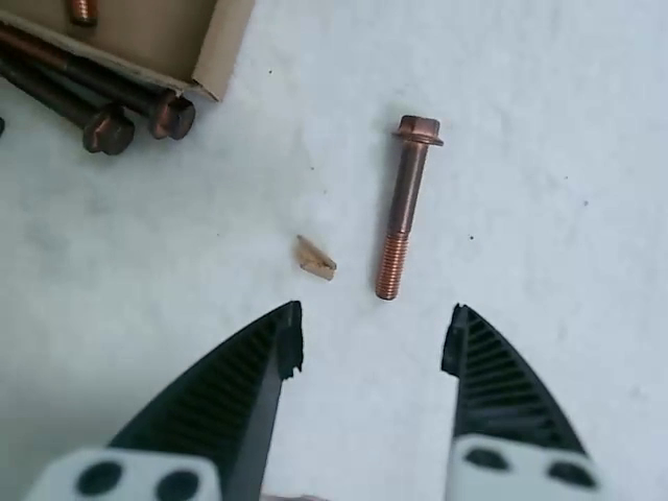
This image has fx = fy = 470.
The small tan chip — depth in cm? Answer in JSON.
Answer: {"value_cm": 19.8}
How long is the small tan chip, as best you can tell in cm? Answer in JSON.
Answer: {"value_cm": 2.1}
Jaw opening for the small tan chip in cm? Answer in JSON.
Answer: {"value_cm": 1.1}
What depth does the camera see the lone bolt at in cm? Answer in JSON.
Answer: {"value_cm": 18.8}
